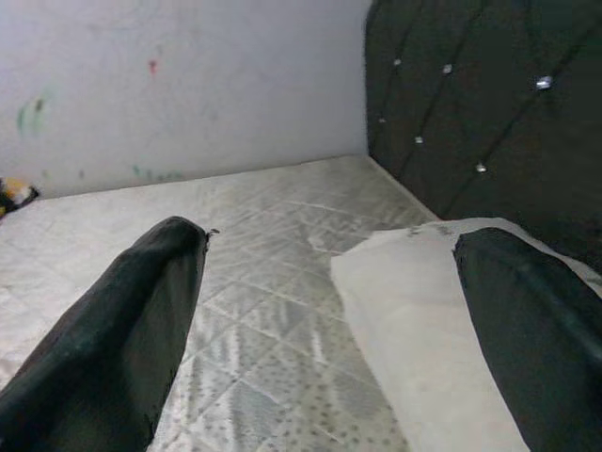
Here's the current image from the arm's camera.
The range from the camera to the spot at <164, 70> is 1.261 metres.
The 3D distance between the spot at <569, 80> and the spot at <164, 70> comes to 1.139 metres.
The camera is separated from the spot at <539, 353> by 0.072 metres.
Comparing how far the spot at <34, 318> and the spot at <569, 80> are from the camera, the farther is the spot at <34, 318>.
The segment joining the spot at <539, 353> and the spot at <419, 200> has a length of 1.032 metres.
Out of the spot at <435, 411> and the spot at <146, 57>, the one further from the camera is the spot at <146, 57>.
